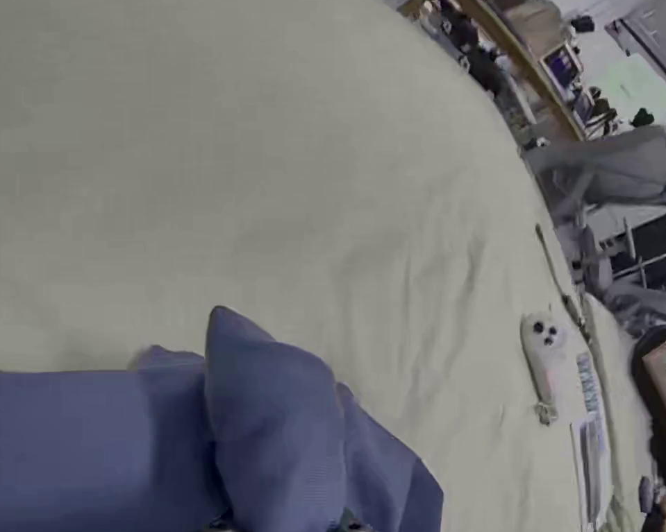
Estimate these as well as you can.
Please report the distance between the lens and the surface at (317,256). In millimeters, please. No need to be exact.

263

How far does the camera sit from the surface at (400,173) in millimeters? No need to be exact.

399

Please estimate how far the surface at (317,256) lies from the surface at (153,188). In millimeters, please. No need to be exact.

114

